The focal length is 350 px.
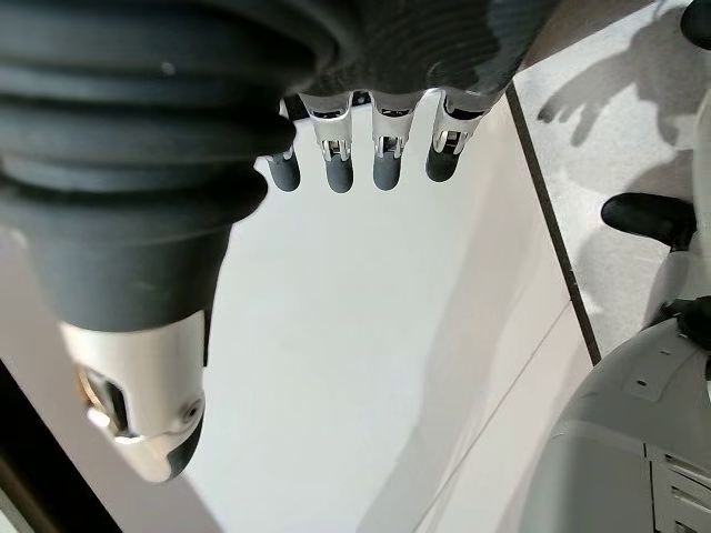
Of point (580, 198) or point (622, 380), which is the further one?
point (580, 198)

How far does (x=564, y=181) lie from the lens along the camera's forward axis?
77.1 centimetres

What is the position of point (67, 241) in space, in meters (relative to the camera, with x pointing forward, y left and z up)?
(0.050, 0.039, 0.006)

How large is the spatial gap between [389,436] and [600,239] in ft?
2.14

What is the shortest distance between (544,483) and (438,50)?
24.7 centimetres

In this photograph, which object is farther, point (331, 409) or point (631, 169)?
point (631, 169)

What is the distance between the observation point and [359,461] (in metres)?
0.42

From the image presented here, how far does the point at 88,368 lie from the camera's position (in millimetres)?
65

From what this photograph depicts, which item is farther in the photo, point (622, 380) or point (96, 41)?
point (622, 380)

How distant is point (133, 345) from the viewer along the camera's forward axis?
63 mm

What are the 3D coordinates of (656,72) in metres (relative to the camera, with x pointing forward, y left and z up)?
(0.569, -0.523, 0.348)

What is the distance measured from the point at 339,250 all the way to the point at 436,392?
25.3cm

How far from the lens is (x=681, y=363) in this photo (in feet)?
0.92

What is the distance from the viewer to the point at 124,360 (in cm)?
6.4

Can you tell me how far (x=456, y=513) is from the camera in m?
0.51

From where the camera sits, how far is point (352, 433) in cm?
41.8

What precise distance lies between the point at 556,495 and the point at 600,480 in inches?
1.05

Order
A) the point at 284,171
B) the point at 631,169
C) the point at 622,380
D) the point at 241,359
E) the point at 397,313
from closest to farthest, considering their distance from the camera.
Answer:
the point at 284,171, the point at 622,380, the point at 241,359, the point at 397,313, the point at 631,169

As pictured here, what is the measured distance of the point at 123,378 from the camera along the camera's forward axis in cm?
6.6

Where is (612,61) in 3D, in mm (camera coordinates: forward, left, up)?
(607, -478, 387)

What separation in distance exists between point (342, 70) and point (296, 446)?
376 millimetres

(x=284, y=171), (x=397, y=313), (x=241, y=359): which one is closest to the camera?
(x=284, y=171)

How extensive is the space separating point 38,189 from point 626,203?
0.86 meters
